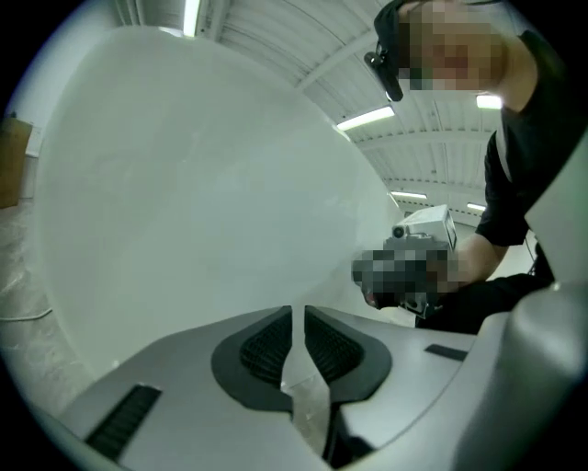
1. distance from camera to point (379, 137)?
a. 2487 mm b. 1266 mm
a. 2487 mm
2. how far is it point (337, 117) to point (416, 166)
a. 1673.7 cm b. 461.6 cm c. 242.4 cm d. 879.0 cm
c. 242.4 cm
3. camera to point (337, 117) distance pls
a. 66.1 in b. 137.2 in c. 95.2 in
c. 95.2 in
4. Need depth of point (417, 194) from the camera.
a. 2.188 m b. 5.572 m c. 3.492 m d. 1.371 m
c. 3.492 m
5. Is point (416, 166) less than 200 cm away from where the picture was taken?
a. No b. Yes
a. No
